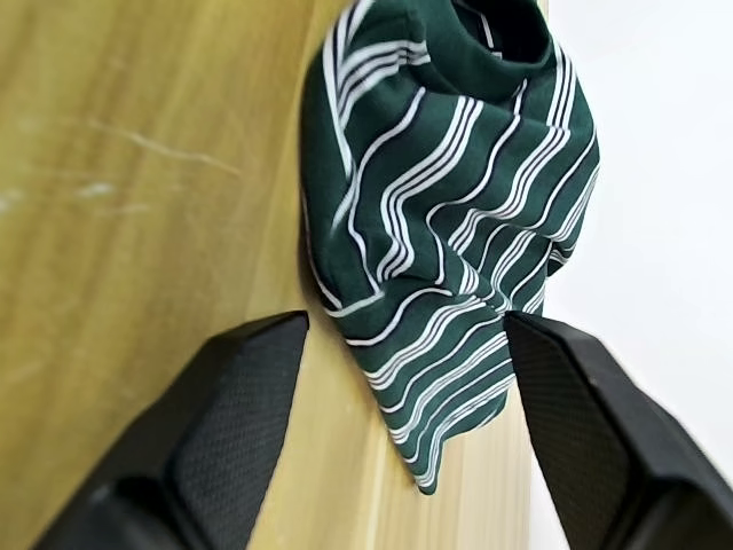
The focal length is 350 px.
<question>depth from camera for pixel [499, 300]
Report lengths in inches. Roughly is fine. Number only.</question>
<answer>8</answer>
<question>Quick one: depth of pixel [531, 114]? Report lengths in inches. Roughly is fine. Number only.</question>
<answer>6</answer>
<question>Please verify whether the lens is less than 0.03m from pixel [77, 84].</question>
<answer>no</answer>
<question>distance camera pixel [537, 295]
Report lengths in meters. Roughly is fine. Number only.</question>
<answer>0.23</answer>
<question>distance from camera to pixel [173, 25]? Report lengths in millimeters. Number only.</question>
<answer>84</answer>
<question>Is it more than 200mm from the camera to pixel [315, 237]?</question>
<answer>no</answer>
